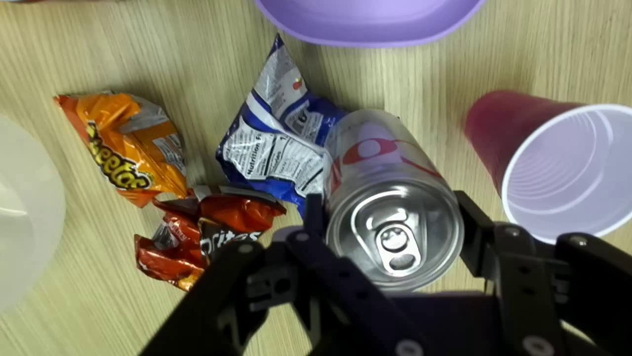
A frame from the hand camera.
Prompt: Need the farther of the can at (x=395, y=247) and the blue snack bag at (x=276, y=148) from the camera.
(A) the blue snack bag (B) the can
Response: A

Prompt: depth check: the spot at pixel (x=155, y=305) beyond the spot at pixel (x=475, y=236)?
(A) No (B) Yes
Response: B

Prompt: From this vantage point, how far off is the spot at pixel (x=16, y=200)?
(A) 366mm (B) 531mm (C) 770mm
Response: A

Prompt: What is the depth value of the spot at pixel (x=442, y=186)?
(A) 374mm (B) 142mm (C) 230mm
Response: B

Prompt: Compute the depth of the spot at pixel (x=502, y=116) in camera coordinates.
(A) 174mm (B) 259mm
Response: B

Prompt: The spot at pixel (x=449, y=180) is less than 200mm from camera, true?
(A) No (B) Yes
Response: A

